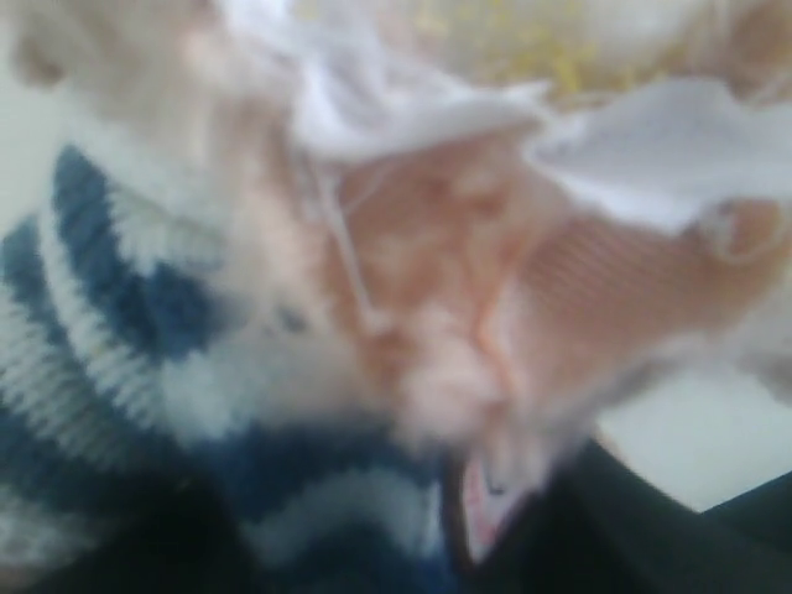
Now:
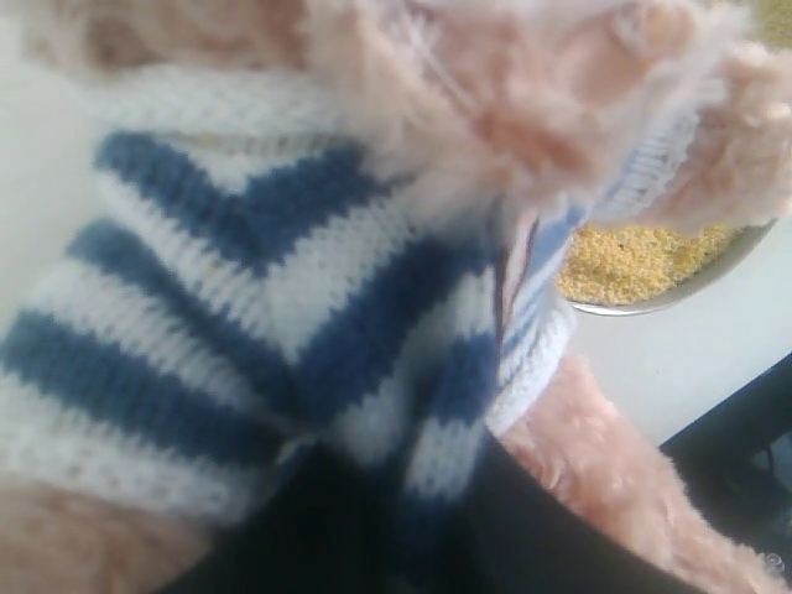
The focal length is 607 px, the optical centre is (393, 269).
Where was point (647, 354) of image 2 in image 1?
out of view
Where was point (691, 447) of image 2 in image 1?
out of view
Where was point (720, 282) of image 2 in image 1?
out of view
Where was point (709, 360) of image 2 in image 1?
out of view
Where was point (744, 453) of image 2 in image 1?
out of view
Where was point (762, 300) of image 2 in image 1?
out of view
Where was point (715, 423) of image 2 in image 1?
out of view
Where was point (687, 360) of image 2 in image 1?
out of view
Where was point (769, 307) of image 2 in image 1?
out of view
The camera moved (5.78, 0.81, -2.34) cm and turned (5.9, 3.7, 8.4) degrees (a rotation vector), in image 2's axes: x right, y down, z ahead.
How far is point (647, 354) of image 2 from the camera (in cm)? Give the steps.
In image 1: out of view, so can't triangulate
Depth by eye ≈ 32.7 cm
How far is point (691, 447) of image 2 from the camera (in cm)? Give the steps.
In image 1: out of view, so can't triangulate
Depth by eye ≈ 36.3 cm
